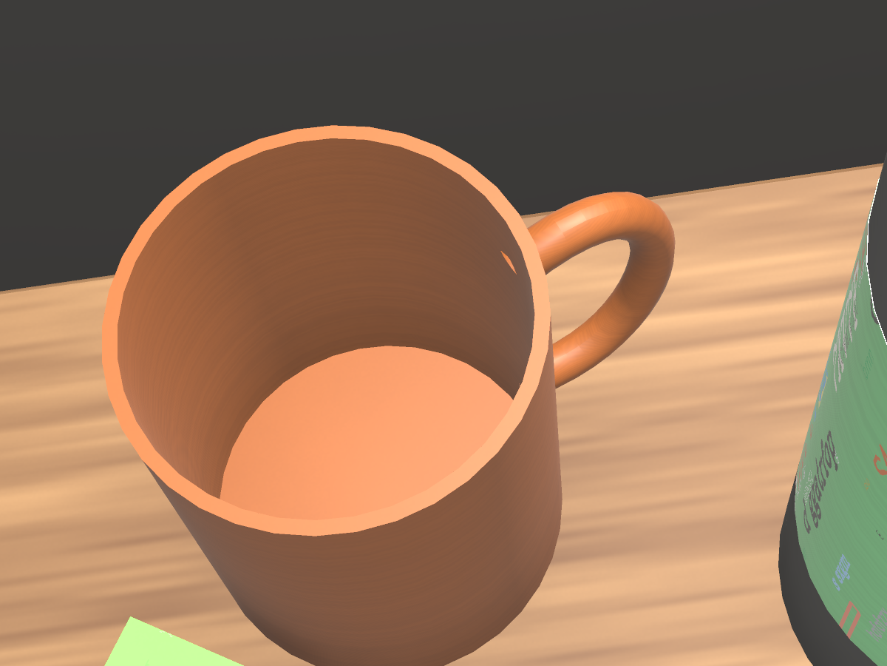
**Question:** What is the distance between the camera and point (251, 256)? In centimeters, please. Round it.
**Answer:** 38 cm.

**Question:** Please identify which of the mug @ (364, 383) and point (412, 607) is nearest the camera.
**Answer:** Point (412, 607).

**Question:** Check if point (814, 382) is closer to camera than point (214, 532).
**Answer:** Nope.

**Question:** In the actual world, point (814, 382) is how far from the mug @ (364, 383)? In centimeters, please. Round it.
**Answer:** 11 cm.

**Question:** Point (72, 476) from point (412, 607), distance? In centimeters, please. Round it.
**Answer:** 11 cm.

**Question:** Using depth, how far is point (251, 256) from point (310, 459)? In centimeters, please. Round it.
**Answer:** 7 cm.

**Question:** How far off is point (474, 203) from point (214, 532)? In centimeters, please. Round it.
**Answer:** 8 cm.

**Question:** I need to know: is point (474, 203) nearer the camera than point (310, 459) is?
**Answer:** Yep.

